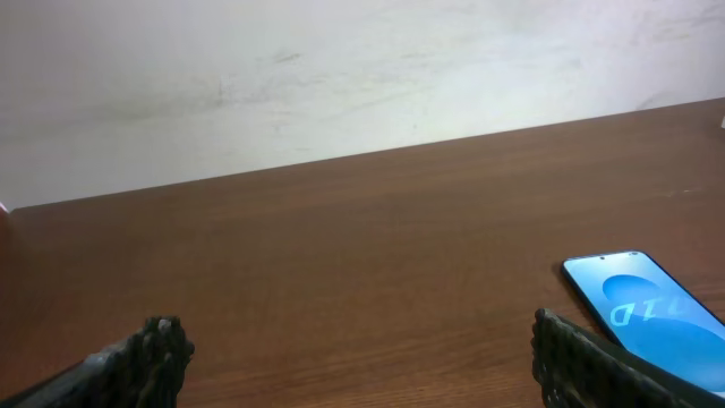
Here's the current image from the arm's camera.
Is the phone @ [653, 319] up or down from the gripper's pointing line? Down
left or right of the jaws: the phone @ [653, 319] Right
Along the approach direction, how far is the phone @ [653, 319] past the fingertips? Approximately 0.136 m
